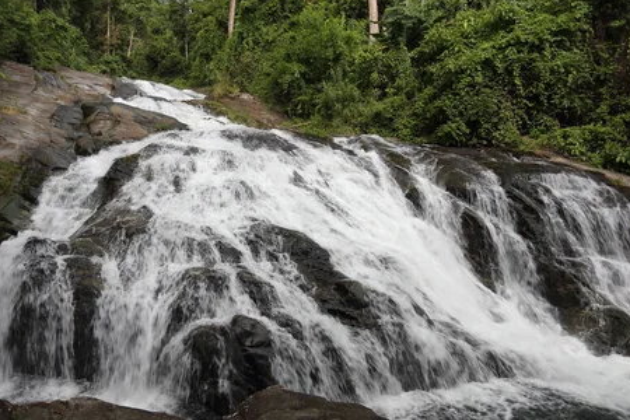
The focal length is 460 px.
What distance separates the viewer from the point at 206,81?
92.0 ft

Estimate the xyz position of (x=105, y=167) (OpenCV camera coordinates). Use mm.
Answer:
(-4566, -931, 10023)

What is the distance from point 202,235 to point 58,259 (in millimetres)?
2047

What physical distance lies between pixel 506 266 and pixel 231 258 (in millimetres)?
5210

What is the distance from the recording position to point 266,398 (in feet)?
15.6

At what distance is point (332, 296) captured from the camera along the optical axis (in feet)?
21.7

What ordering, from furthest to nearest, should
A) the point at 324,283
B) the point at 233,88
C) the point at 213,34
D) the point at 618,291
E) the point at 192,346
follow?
1. the point at 213,34
2. the point at 233,88
3. the point at 618,291
4. the point at 324,283
5. the point at 192,346

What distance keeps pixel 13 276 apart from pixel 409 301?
5573 mm

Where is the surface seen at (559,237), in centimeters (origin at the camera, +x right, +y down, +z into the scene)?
(478, 53, 922)

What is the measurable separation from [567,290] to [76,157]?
10.4 metres

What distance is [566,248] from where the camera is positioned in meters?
9.13

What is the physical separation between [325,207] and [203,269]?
132 inches

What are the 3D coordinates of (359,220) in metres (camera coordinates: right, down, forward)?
(0.85, 0.20, 9.05)

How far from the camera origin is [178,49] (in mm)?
34898

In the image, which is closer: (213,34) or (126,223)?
(126,223)

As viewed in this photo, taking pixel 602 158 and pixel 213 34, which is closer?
pixel 602 158

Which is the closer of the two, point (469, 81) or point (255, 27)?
point (469, 81)

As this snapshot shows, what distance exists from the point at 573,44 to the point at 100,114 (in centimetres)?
1295

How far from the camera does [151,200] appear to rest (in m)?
8.55

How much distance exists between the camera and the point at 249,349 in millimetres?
5417

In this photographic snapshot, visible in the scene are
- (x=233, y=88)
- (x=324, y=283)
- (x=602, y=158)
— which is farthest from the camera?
(x=233, y=88)

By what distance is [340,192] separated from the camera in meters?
9.89

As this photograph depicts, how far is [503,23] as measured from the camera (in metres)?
13.5
